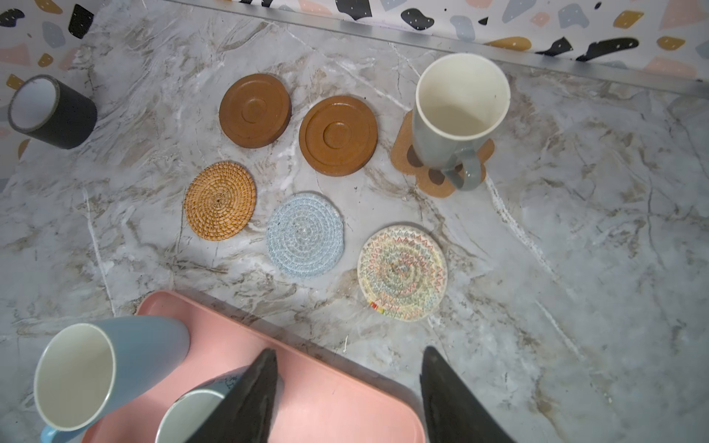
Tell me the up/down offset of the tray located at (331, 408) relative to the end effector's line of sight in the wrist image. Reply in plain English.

Just 22.1cm down.

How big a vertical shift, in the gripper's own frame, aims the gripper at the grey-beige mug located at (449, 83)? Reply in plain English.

8.9cm up in the wrist view.

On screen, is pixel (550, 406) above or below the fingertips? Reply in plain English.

In the image, pixel (550, 406) is below the fingertips.

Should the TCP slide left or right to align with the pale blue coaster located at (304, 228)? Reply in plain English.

Left, I think.

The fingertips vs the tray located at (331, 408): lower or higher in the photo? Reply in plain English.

In the photo, the fingertips appear higher than the tray located at (331, 408).

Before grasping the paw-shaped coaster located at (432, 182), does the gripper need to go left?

no

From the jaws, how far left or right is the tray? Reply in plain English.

That's 1.9cm to the left.

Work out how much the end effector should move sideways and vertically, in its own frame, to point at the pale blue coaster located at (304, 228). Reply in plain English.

It's 5.6cm to the left and 6.9cm down.

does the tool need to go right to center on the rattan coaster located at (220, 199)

no

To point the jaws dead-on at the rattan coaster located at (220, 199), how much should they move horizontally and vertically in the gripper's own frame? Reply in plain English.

It's 17.9cm to the left and 4.7cm down.

